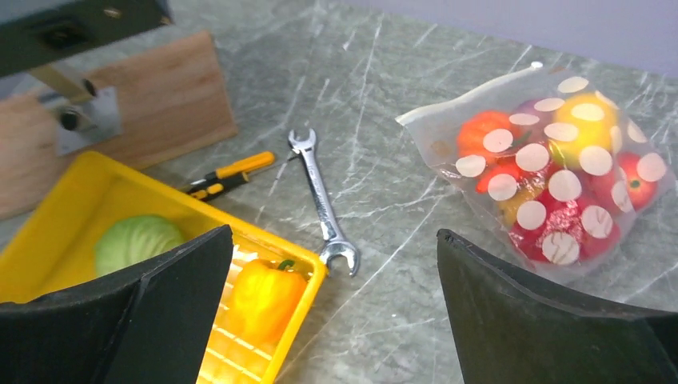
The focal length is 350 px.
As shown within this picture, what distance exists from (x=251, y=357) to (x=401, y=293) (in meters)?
0.189

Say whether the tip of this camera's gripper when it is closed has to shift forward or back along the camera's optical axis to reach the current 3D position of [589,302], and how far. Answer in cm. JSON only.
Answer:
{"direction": "back", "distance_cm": 7.7}

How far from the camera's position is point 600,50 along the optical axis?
0.502 meters

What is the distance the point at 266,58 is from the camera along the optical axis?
0.574m

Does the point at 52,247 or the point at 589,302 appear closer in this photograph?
the point at 589,302

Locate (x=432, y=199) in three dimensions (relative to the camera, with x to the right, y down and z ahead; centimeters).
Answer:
(11.5, 1.2, 45.6)

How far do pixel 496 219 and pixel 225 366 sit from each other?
0.348 metres

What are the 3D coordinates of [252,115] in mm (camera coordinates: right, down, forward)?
(-143, -115, 534)

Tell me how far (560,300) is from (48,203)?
1.838 feet

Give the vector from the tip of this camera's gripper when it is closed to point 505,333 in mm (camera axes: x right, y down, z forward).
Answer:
(45, 16, -65)

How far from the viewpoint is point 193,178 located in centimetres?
50.1

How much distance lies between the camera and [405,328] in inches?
15.74

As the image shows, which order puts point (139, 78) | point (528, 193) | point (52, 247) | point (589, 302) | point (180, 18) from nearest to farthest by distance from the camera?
point (589, 302), point (528, 193), point (52, 247), point (139, 78), point (180, 18)

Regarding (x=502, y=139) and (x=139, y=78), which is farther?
(x=139, y=78)

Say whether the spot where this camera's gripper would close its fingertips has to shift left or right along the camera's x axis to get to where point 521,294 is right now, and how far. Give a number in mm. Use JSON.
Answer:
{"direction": "right", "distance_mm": 46}

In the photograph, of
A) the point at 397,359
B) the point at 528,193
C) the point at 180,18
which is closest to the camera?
the point at 528,193

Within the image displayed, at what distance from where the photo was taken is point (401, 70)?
0.540m

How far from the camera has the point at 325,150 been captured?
49.8 centimetres

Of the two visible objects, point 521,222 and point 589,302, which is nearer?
point 589,302

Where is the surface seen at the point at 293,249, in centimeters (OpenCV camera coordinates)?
(-5.7, 6.5, 38.4)

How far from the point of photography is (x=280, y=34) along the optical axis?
59.2cm

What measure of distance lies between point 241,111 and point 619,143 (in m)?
0.482

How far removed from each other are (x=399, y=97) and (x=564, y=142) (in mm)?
246

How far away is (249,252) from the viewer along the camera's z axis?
43.7 cm

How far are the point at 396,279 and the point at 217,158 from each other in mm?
308

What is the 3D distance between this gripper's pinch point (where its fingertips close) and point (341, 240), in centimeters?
29.5

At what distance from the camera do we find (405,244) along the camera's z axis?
0.437 m
